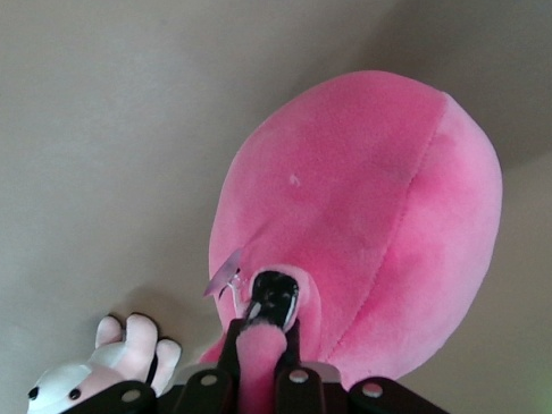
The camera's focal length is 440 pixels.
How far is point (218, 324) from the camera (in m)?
0.551
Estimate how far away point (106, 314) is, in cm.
58.8
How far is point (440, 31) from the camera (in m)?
0.304
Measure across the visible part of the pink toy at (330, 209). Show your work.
True size ≈ 12.6 cm
Edges: (232, 163), (480, 280)
Size in pixels = √((480 − 232)² + (280 − 163)²) = 274 px
